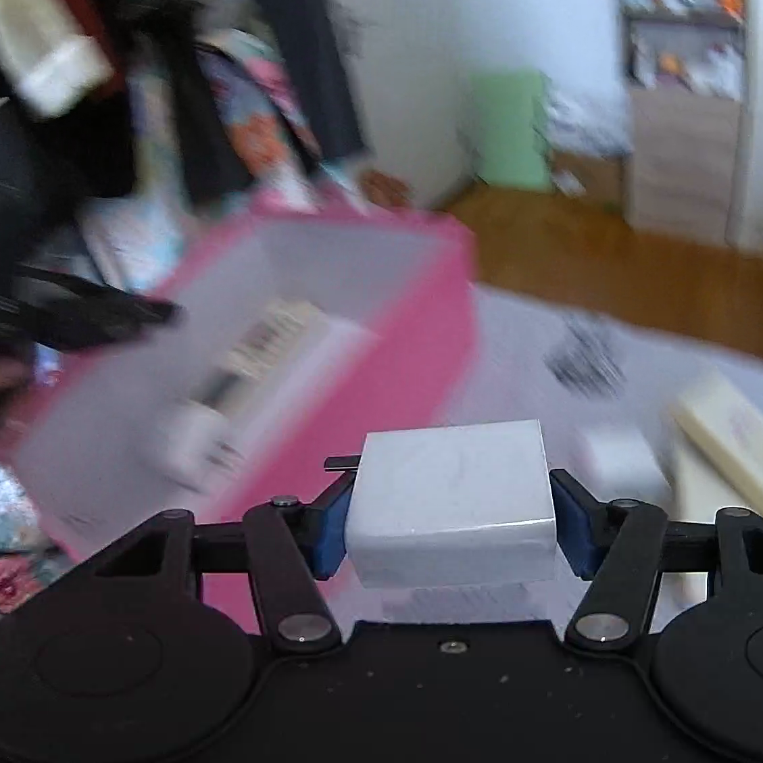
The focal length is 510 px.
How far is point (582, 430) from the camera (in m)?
0.322
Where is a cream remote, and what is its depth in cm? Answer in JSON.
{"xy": [757, 461], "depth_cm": 24.4}
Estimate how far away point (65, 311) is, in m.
0.215
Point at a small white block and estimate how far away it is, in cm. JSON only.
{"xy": [622, 461], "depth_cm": 27.7}
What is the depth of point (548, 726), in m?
0.041
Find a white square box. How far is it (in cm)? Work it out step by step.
Pixel: (453, 468)
Endpoints: (347, 516), (551, 500)
Apparent size = √((551 − 347)² + (516 − 500)²) = 205 px
Physical size ≈ 4.6 cm
Depth = focal length × physical size / apparent size = 510 × 4.6 / 205 = 11.4 cm
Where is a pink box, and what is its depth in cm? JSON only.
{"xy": [439, 320], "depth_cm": 31.5}
